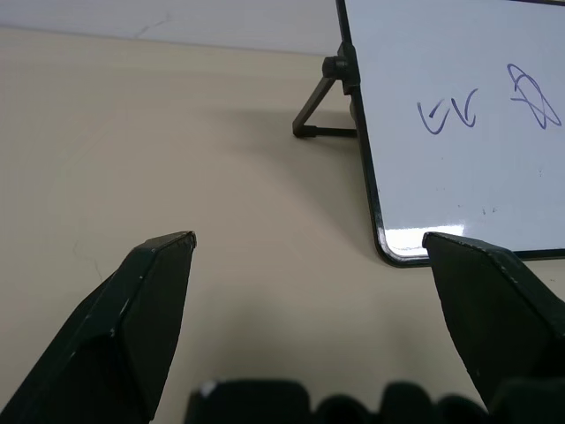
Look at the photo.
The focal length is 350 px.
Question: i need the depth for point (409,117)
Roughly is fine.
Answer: About 22 cm.

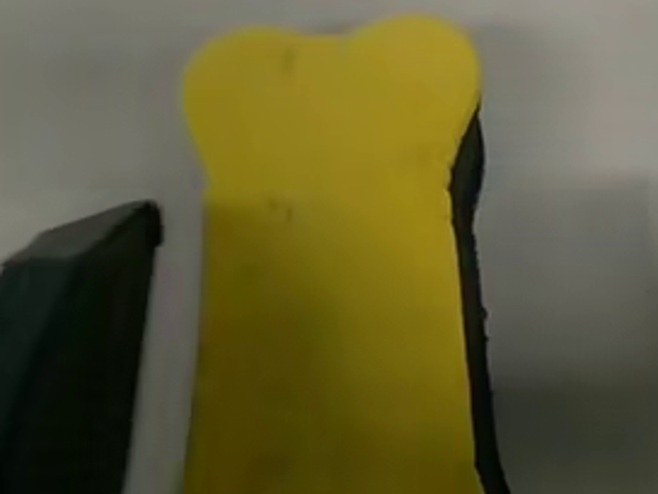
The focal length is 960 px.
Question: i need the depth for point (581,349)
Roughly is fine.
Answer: About 11 cm.

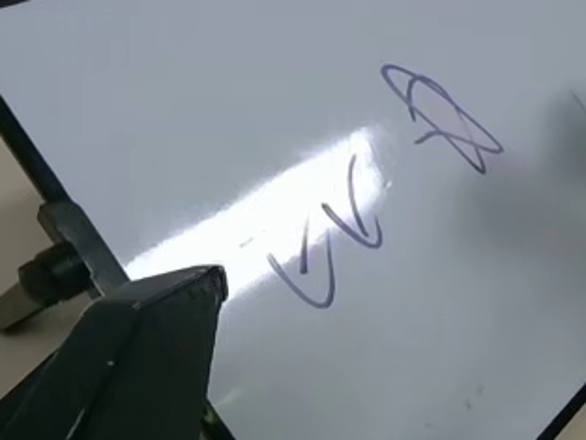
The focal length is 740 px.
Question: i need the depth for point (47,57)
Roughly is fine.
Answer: About 22 cm.

